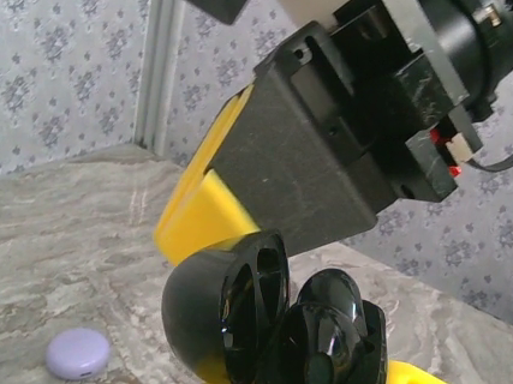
Given the lilac puck and the black bud, the farther one from the lens is the lilac puck.
For the lilac puck, the width is 5cm.
The black bud seen at column 327, row 333 and the lilac puck seen at column 78, row 353 sit about 39cm from each other.
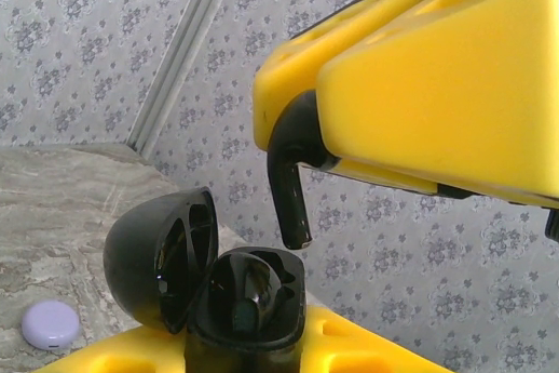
Given the black charging case and the small lilac round puck, the farther one from the lens is the small lilac round puck.
For the small lilac round puck, the width is 5cm.
The black charging case seen at column 246, row 356 and the small lilac round puck seen at column 51, row 325 sit about 37cm from each other.
